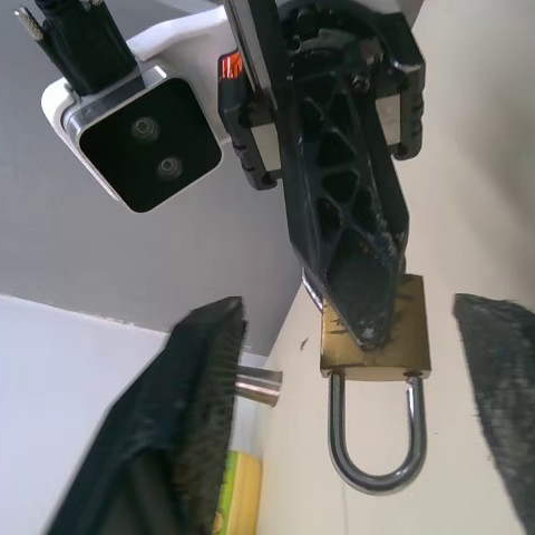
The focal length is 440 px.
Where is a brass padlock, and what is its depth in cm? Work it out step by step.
Location: (400, 359)
Opposite edges: (330, 390), (421, 382)
Size in the image = √((421 − 330)² + (390 − 382)²) = 91 px
Real size ≈ 2.2 cm
Depth = focal length × real size ÷ size in the image = 440 × 2.2 ÷ 91 = 10.6 cm
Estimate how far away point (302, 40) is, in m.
0.12
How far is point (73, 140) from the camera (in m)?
0.14
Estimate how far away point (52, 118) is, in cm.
14.9
